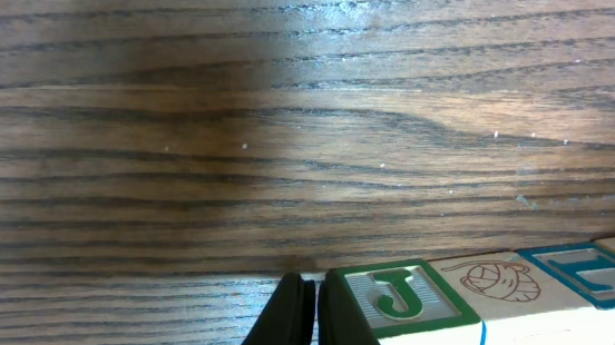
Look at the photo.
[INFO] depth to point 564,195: 11.5 cm
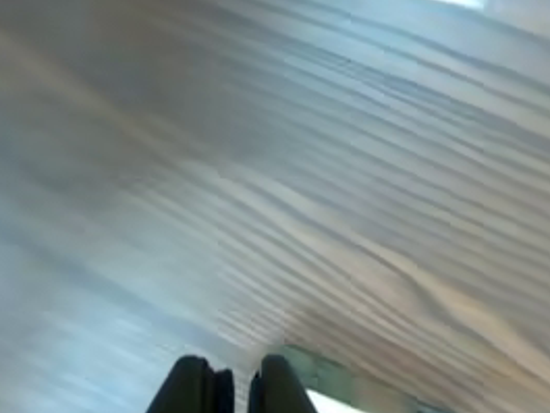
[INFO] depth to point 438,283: 29.8 cm
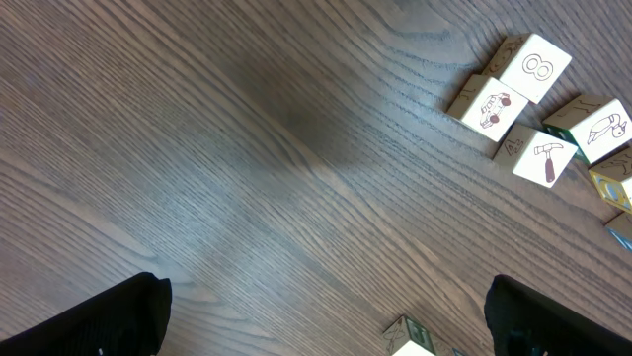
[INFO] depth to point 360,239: 26.5 cm
